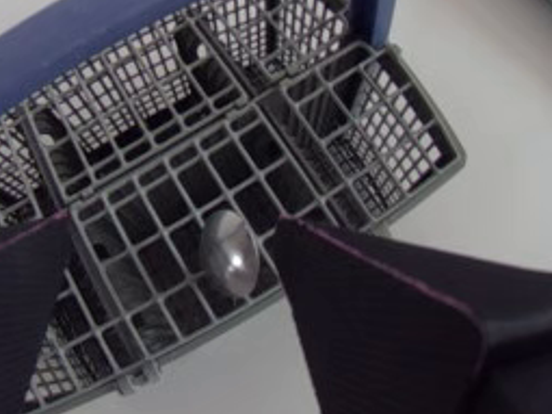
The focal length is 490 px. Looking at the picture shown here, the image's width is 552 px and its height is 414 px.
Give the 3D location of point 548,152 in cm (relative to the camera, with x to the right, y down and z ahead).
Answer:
(20.6, -2.9, 32.7)

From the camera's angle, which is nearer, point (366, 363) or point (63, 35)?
point (366, 363)

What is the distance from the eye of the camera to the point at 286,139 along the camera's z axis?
0.651 feet

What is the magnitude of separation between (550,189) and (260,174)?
24.5 cm

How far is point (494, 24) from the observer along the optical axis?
35.3cm

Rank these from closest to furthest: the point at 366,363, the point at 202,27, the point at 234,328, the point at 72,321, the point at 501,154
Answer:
1. the point at 366,363
2. the point at 72,321
3. the point at 202,27
4. the point at 234,328
5. the point at 501,154

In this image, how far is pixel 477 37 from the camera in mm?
349

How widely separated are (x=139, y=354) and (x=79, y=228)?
0.055m

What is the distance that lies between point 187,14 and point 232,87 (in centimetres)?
4.5

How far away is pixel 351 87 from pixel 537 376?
0.178m

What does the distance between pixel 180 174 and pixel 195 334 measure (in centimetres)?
6.4

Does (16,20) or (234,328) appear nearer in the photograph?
(234,328)

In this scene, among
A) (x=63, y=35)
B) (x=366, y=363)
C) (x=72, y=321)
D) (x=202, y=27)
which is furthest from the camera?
(x=202, y=27)

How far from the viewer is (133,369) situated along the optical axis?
6.94 inches

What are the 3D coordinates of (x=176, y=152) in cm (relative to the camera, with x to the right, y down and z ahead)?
(-4.0, -2.1, 19.3)

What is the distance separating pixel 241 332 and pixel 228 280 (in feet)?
0.415

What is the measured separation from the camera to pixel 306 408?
0.933 feet

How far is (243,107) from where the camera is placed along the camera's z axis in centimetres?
19.9

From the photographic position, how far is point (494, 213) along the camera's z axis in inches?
12.45

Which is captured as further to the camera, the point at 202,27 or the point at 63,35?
the point at 202,27

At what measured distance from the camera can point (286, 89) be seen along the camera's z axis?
201 millimetres

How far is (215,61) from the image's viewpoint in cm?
20.9

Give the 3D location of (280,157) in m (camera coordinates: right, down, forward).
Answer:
(0.002, -0.020, 0.202)
